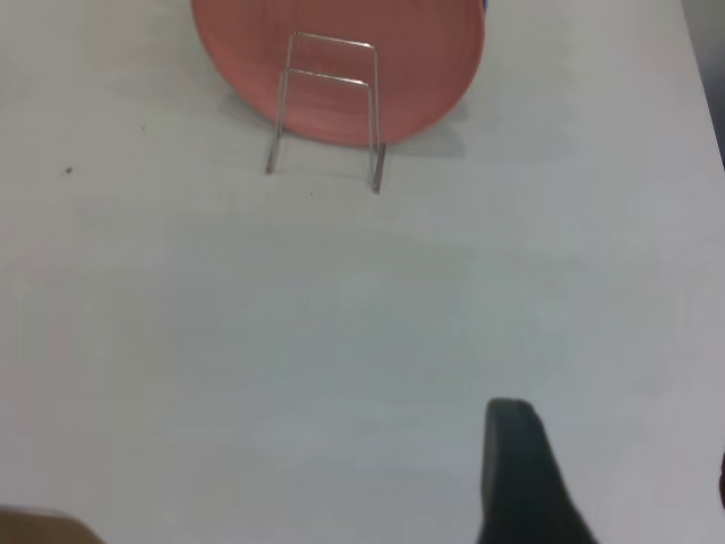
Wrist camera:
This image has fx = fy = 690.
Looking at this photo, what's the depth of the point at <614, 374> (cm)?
46.6 centimeters.

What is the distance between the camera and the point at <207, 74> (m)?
0.581 meters.

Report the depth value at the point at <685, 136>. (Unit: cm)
58.2 centimeters.

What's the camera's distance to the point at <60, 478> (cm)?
40.6 centimeters.

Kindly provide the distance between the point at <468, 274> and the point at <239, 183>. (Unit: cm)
18.6 centimeters.

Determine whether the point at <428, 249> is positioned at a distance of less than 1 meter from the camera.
Yes.

